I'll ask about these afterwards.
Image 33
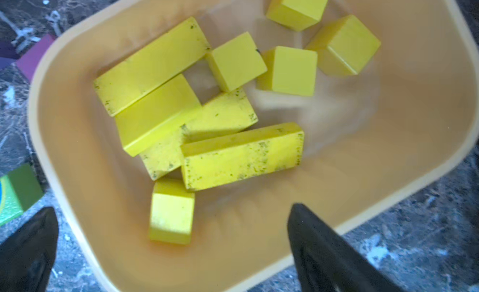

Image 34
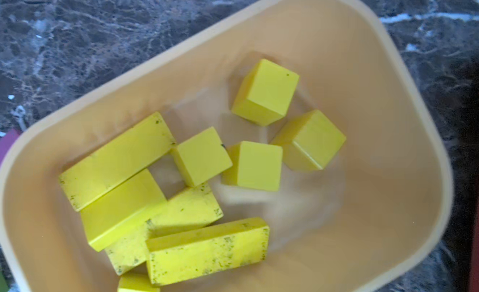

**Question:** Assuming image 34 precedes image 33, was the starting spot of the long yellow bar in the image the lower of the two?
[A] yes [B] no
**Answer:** [A] yes

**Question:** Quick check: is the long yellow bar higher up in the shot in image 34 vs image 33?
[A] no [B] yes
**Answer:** [A] no

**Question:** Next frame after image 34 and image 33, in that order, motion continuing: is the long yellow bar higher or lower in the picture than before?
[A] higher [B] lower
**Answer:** [A] higher

